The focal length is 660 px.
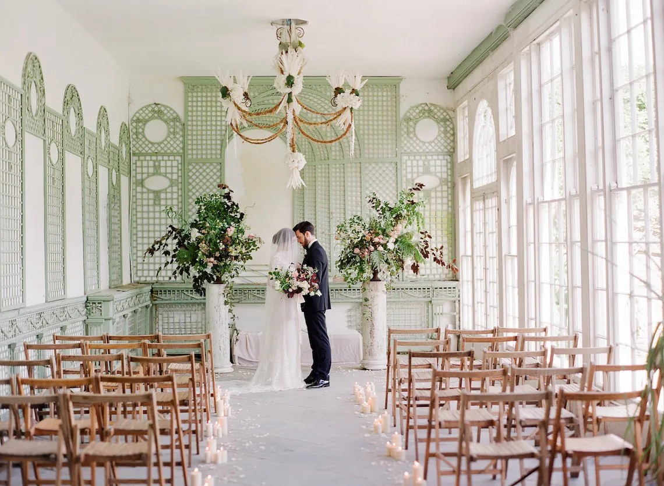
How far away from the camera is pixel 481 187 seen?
923 cm

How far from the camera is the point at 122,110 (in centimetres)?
1000

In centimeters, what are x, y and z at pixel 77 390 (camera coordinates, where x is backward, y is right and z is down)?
(-612, -237, 138)

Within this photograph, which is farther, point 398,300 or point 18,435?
point 398,300

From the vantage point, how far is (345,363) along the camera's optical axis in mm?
9219

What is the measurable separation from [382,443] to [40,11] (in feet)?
17.6

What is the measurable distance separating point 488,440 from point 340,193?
228 inches

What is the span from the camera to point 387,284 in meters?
9.16

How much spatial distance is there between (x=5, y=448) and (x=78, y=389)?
2745 mm

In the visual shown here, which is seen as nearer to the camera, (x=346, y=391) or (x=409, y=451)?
(x=409, y=451)

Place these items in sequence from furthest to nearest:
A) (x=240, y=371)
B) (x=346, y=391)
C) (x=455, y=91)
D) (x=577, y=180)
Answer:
(x=455, y=91), (x=240, y=371), (x=346, y=391), (x=577, y=180)

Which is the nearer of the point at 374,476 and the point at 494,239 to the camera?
the point at 374,476

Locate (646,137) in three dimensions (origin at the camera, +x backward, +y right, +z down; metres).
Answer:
(-5.09, 2.44, -0.82)

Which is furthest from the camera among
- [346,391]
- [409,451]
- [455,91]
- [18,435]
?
[455,91]

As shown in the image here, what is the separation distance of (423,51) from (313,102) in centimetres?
212

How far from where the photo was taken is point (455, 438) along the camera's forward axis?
4617 millimetres

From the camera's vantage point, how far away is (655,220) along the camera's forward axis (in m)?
4.99

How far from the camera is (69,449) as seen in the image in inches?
137

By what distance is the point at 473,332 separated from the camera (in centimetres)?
595

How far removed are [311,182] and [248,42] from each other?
2.65 m

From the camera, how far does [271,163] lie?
1061 centimetres

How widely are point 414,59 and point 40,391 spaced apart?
6.63 meters

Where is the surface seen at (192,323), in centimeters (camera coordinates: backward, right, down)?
(-1014, -215, 124)
